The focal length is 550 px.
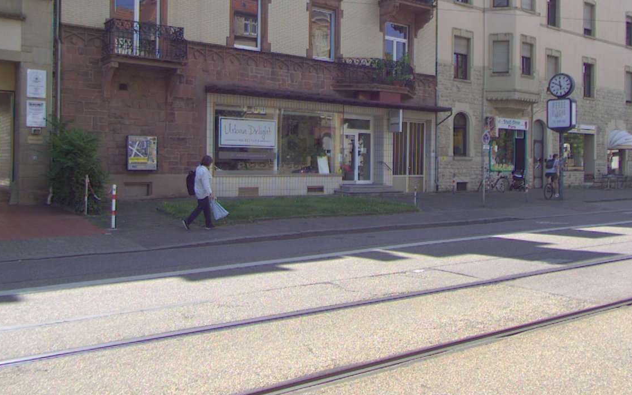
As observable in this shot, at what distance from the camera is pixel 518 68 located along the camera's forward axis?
90.8 ft

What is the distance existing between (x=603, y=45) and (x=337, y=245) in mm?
31494

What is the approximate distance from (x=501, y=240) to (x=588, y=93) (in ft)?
87.9

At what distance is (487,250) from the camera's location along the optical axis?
31.7 feet

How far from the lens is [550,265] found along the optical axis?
27.0 feet

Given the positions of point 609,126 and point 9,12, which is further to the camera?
point 609,126

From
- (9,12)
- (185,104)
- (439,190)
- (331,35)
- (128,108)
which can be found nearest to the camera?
(9,12)

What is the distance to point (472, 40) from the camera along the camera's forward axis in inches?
1058

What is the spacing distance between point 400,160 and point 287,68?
7074mm

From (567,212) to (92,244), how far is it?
15.1 m

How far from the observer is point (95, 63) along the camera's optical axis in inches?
632

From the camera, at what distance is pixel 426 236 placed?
36.8 ft

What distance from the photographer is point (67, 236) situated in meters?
9.79

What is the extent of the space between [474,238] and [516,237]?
0.95 meters

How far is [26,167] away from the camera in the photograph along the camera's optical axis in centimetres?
1489

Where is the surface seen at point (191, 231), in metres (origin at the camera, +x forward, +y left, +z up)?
(11.09, 2.51, -0.65)

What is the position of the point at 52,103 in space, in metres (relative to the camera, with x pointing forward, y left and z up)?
(15.42, 7.66, 2.60)

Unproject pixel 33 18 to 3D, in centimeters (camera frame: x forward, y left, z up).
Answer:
(1475, 794, 481)

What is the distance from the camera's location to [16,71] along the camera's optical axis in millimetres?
14579

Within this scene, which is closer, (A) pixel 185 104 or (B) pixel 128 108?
(B) pixel 128 108

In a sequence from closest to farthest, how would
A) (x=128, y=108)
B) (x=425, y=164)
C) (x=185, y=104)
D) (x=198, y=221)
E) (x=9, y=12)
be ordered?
1. (x=198, y=221)
2. (x=9, y=12)
3. (x=128, y=108)
4. (x=185, y=104)
5. (x=425, y=164)

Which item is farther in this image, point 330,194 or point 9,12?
point 330,194

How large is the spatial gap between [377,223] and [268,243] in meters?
4.18
